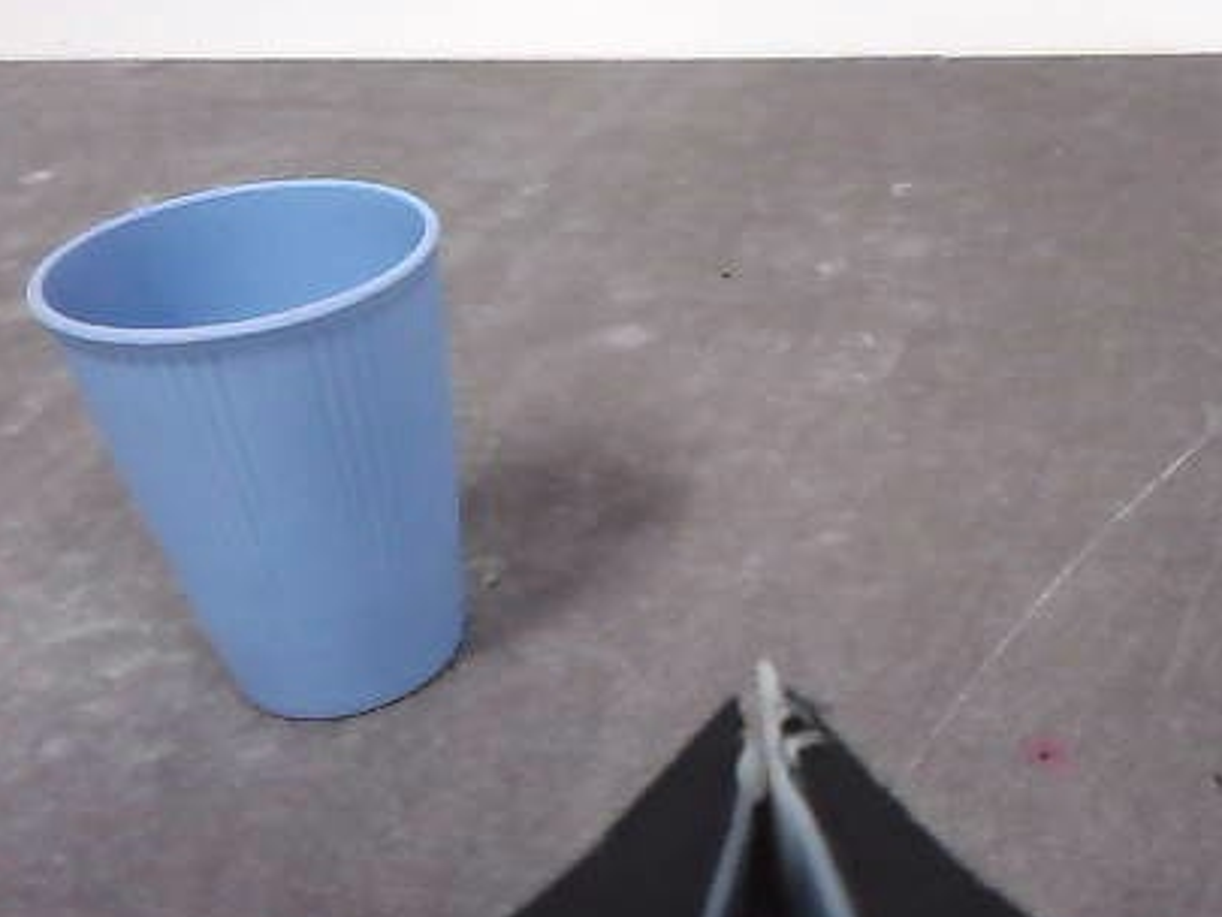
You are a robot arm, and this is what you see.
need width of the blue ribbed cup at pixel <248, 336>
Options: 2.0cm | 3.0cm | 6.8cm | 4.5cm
6.8cm
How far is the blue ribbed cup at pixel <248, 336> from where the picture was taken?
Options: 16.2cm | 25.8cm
25.8cm
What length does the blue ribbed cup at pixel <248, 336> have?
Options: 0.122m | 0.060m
0.122m
